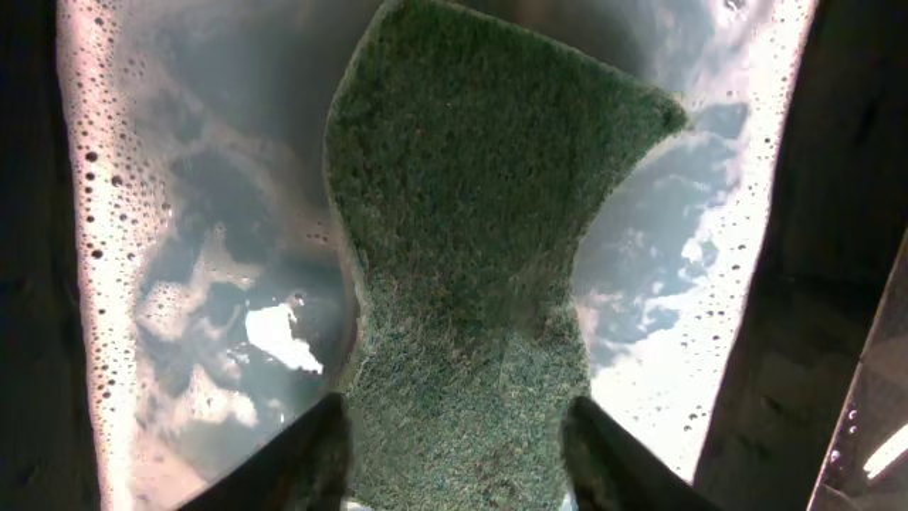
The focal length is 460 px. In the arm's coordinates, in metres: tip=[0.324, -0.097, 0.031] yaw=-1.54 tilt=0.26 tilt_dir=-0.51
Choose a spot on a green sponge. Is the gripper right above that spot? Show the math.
Green sponge: pixel (490, 129)
Going straight down, the gripper lands at: (448, 396)
Error right in the image: about 0.008 m
Error up in the image: about 0.059 m
Image right, in the arm's axes = (cos(yaw), sin(yaw)) = (cos(-1.54), sin(-1.54)) = (0.031, -1.000)
Image up, in the arm's axes = (-sin(yaw), cos(yaw)) = (1.000, 0.031)
Move = error right * image right + error up * image up = 0.008 * (0.031, -1.000) + 0.059 * (1.000, 0.031) = (0.059, -0.006) m
New position = tip + move = (0.324, -0.097) + (0.059, -0.006) = (0.383, -0.103) m
Distance to move = sqrt(0.059^2 + (-0.006)^2) = 0.059 m
Lined up (within 0.02 m)? 0.059 >= 0.02, so no
